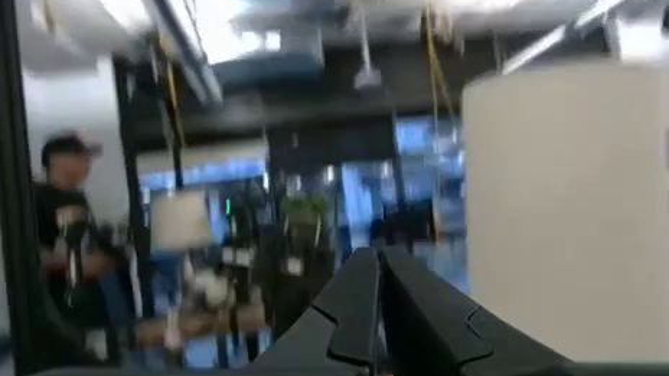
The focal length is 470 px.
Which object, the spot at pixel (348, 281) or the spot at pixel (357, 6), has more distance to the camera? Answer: the spot at pixel (357, 6)
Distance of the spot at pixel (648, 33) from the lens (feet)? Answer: 10.6 feet
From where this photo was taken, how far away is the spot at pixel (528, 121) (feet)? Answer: 1.1 feet
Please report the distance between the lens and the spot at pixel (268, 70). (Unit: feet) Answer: 11.0 feet
